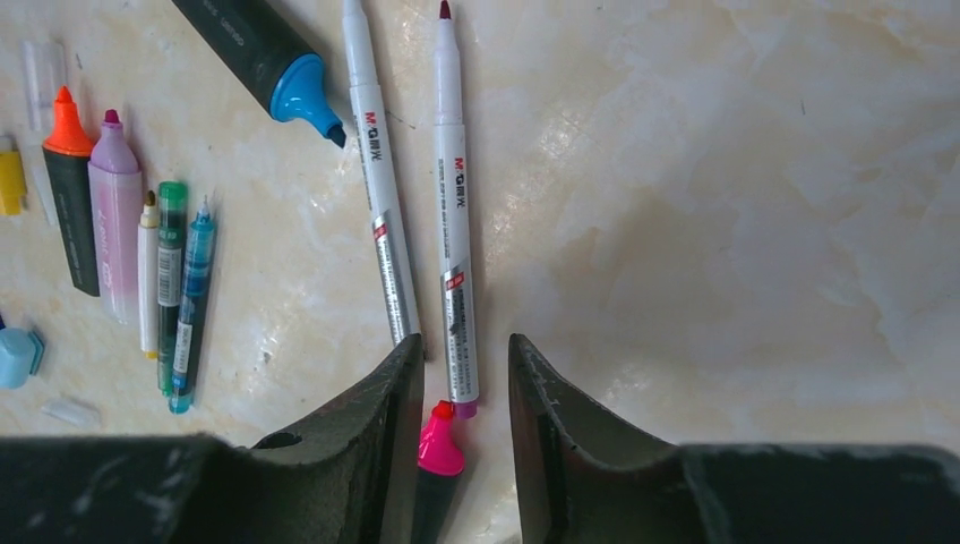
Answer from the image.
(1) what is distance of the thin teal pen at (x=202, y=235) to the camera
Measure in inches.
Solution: 8.2 in
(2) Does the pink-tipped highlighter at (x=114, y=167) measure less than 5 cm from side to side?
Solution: yes
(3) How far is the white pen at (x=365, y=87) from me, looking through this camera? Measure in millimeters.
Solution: 154 mm
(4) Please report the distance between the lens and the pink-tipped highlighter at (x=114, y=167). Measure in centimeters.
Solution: 21.1 cm
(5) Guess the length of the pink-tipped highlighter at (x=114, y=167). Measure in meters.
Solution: 0.102 m
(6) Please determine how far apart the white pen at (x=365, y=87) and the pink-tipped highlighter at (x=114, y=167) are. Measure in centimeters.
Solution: 13.6 cm
